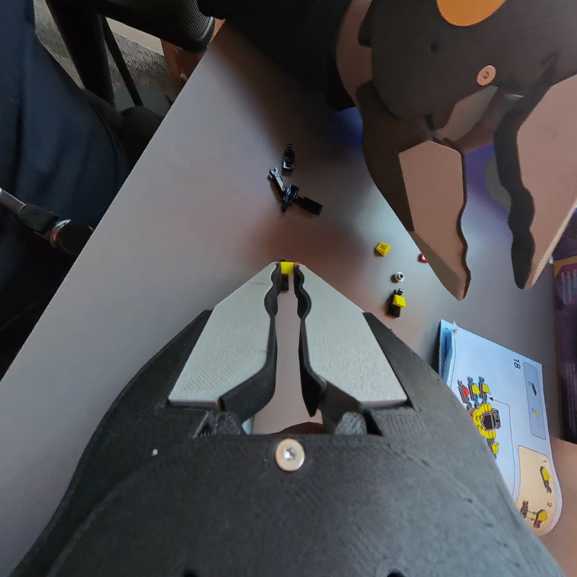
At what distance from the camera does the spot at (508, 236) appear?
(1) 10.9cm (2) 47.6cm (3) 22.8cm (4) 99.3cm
3

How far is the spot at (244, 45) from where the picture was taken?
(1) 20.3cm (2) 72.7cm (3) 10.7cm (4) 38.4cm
1

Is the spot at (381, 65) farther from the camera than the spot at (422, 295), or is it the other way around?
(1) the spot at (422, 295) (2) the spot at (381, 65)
1

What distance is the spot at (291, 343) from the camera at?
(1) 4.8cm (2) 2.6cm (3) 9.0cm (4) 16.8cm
4

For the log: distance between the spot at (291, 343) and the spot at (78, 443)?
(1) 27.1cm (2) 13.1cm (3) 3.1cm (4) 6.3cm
2

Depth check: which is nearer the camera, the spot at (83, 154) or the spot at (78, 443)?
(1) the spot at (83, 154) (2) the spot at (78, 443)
2

